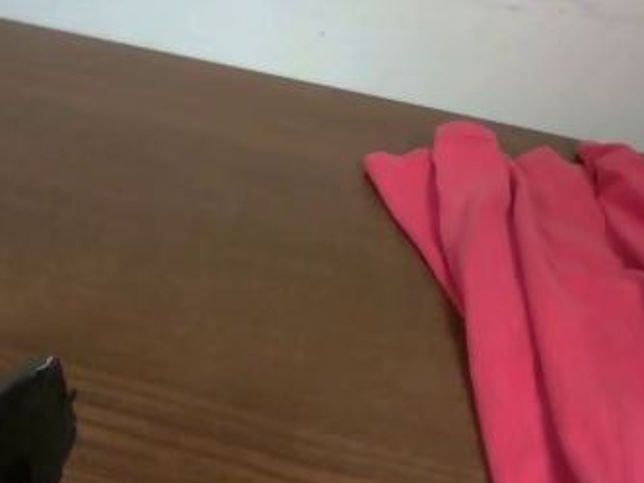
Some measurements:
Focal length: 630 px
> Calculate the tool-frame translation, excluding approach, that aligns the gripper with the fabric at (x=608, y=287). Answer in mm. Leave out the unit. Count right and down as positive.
(+145, +158)
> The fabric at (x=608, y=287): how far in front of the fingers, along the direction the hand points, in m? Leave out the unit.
0.25
